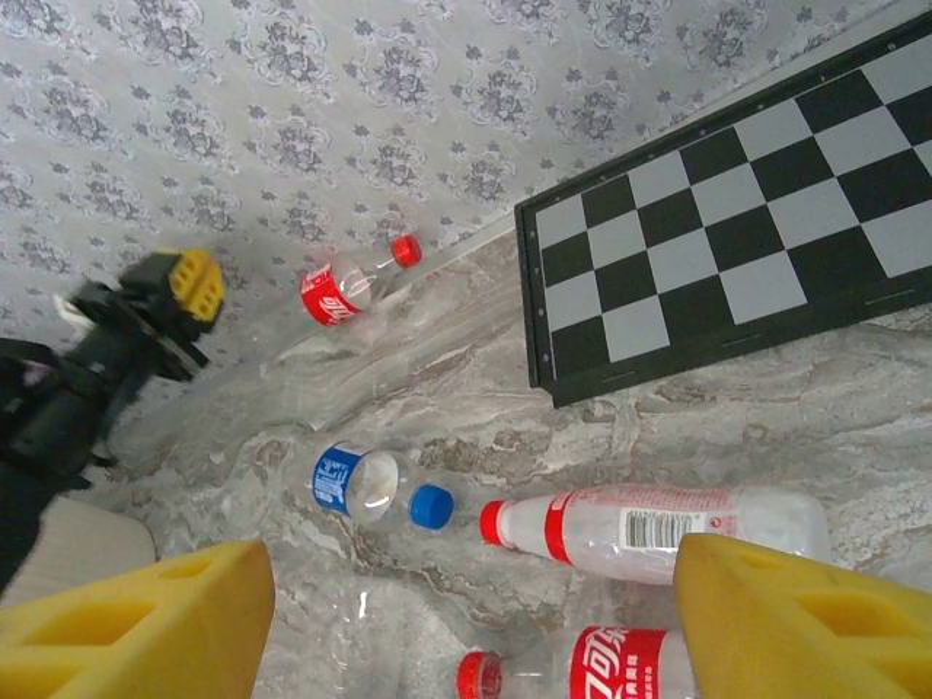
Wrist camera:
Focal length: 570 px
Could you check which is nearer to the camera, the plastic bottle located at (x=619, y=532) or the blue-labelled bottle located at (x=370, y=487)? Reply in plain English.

It's the plastic bottle.

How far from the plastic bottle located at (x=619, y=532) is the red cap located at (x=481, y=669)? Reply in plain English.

Around 11.8 centimeters.

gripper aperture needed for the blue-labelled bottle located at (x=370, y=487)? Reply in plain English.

5.4 centimeters wide.

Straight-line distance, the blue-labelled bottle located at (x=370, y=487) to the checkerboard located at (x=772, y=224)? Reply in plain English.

Somewhere around 33.0 centimeters.

